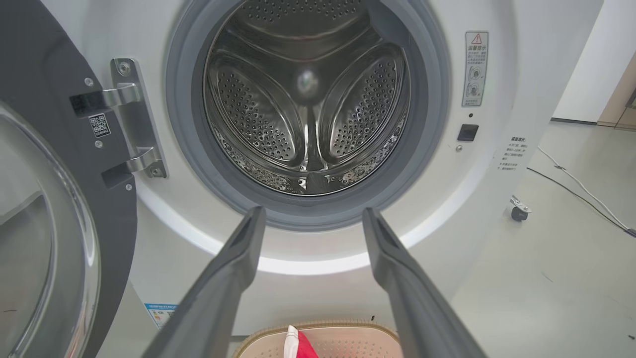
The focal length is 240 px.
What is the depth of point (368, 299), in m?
0.43
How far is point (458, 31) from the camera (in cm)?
23.7
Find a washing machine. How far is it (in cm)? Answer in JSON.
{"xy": [197, 110], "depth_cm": 27.8}
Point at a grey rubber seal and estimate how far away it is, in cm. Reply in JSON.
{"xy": [330, 212], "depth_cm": 35.4}
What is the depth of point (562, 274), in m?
0.70
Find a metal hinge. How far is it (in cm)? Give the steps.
Position in the image: (124, 97)
Endpoints: (114, 58), (144, 172)
Size in pixels = √((144 - 114)² + (172 - 58)²) = 118 px
Actual size ≈ 12.0 cm
Distance = focal length × actual size / size in pixels = 240 × 12.0 / 118 = 24.4 cm
